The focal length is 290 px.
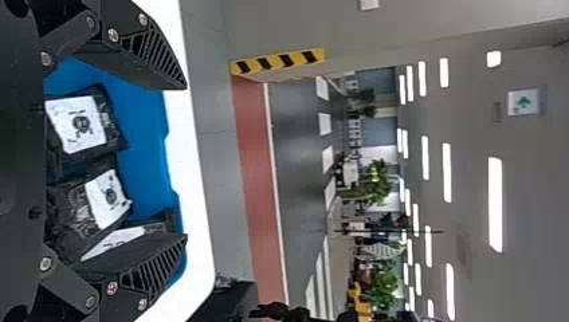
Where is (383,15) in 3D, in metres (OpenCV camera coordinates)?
(0.681, -1.042, 2.084)

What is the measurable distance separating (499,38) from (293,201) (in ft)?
9.29

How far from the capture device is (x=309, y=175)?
518.7cm

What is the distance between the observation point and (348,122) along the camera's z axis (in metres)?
8.35

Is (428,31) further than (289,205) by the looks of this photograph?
No

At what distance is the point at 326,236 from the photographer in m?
6.48

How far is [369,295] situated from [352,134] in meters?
4.31

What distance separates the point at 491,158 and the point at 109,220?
4.24 m

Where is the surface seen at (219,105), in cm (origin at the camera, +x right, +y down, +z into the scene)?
(-52.7, -41.7, 222.3)

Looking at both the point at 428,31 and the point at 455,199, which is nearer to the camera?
the point at 428,31

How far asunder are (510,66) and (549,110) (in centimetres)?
81.3

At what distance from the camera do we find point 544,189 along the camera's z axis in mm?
2659

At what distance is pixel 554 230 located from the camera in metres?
2.54

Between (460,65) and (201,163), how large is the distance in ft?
14.10

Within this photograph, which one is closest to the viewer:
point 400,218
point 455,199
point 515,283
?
point 515,283

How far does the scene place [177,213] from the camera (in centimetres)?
41.3

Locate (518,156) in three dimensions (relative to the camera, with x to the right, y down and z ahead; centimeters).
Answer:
(242.6, -3.8, 304.1)

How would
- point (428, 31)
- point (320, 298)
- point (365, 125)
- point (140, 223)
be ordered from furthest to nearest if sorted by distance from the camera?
1. point (365, 125)
2. point (320, 298)
3. point (428, 31)
4. point (140, 223)

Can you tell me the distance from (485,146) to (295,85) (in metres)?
2.81

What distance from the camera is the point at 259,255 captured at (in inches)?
110.02

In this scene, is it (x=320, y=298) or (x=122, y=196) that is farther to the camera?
(x=320, y=298)

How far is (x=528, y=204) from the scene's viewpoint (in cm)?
289.2

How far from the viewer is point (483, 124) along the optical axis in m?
3.78
